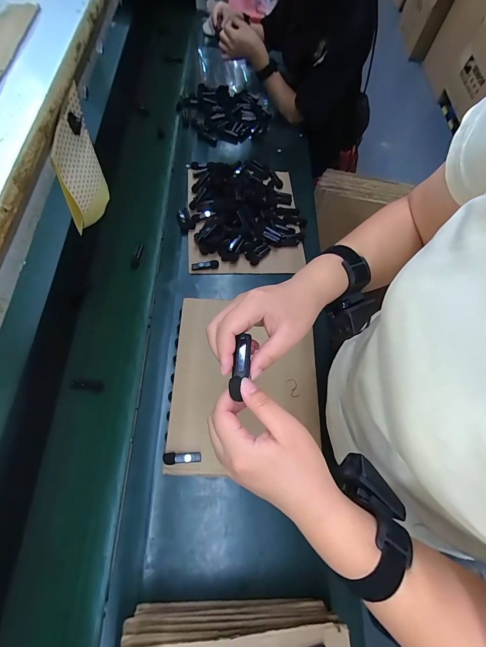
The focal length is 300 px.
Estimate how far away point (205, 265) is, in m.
0.709
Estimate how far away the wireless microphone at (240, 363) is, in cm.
27.7
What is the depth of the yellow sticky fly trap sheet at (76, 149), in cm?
33.4
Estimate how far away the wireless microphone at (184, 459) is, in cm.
52.6
